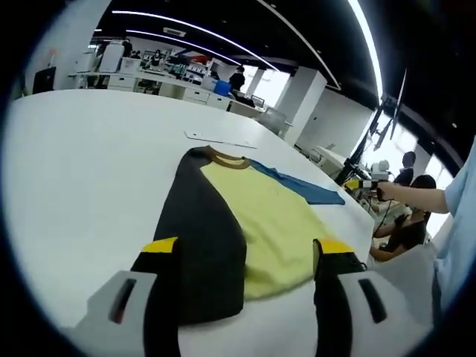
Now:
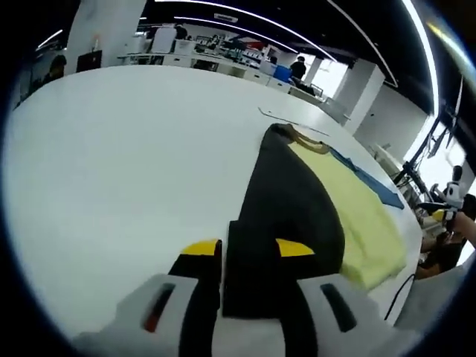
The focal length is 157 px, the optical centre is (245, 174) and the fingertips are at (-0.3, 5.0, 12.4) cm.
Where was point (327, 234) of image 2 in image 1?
[230, 248]
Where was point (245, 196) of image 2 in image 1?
[158, 224]
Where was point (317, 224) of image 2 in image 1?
[220, 240]
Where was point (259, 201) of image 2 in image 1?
[169, 227]
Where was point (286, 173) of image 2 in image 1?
[193, 196]
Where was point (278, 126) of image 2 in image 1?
[195, 149]
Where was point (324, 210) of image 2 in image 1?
[228, 226]
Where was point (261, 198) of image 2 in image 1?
[171, 224]
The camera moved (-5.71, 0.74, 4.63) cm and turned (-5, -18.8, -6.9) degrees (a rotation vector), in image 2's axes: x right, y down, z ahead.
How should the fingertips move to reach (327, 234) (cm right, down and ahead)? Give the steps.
Same point in image 1: (230, 248)
Lens distortion: too large to triangulate
Estimated depth: about 13.6 cm
Right of the camera: about 8.4 cm
Down from the camera: about 6.1 cm
From the fingertips = (right, down, depth) - fingertips = (8.4, 6.1, 13.6) - (-0.3, 5.0, 12.4) = (8.7, 1.1, 1.2) cm
Between the fingers? no
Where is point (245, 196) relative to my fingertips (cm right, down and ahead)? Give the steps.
Same point in image 1: (158, 224)
Lens distortion: too large to triangulate
Estimated depth: about 17.4 cm
Right of the camera = (x - centre x) * depth / focal length = (245 - 245) * 17.4 / 157 = 0.0 cm
Down from the camera = (y - centre y) * depth / focal length = (196 - 174) * 17.4 / 157 = 2.4 cm
From the fingertips = (right, down, depth) - fingertips = (0.0, 2.4, 17.4) - (-0.3, 5.0, 12.4) = (0.3, -2.6, 5.0) cm
Between the fingers? no
